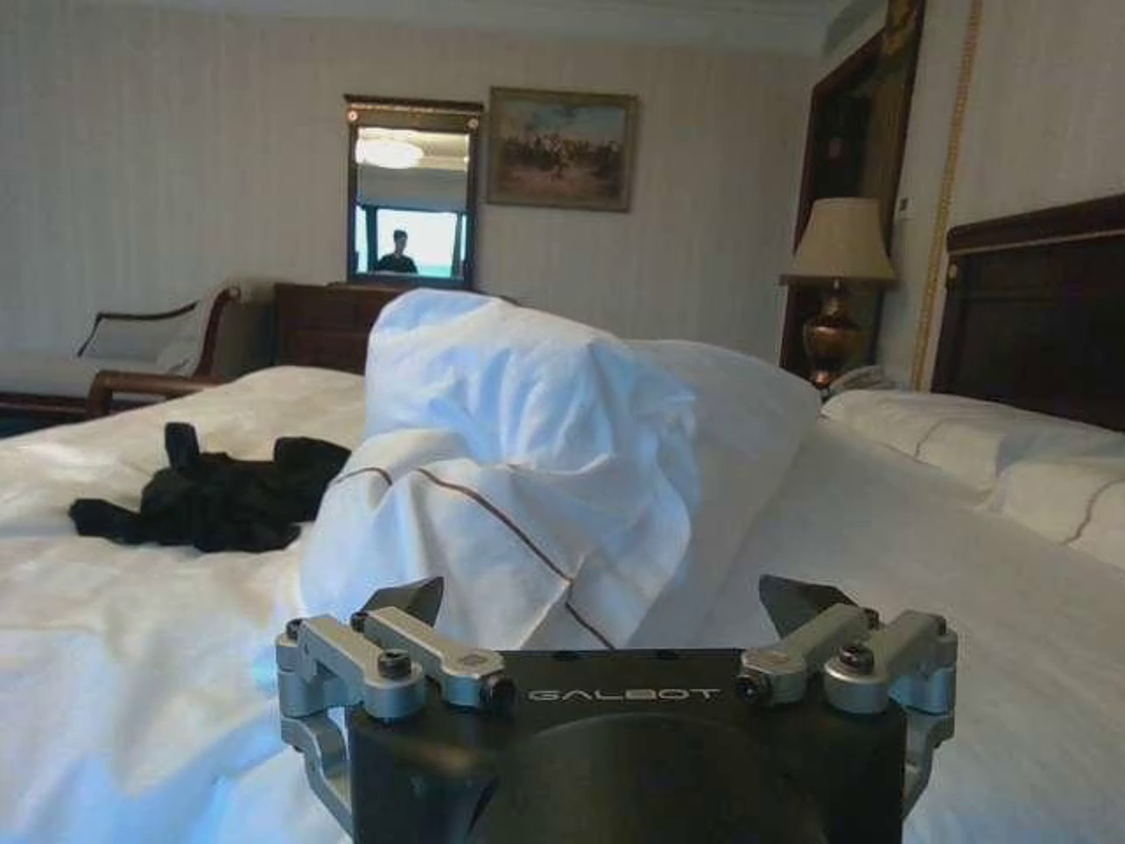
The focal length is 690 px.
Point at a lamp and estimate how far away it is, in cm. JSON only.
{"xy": [841, 250], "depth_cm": 252.5}
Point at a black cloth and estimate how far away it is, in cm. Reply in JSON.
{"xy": [213, 502], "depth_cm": 73.8}
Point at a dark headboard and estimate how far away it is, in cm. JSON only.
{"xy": [1032, 324], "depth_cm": 182.8}
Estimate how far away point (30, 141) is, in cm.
375.3
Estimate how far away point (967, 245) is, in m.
2.09
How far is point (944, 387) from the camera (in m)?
2.20
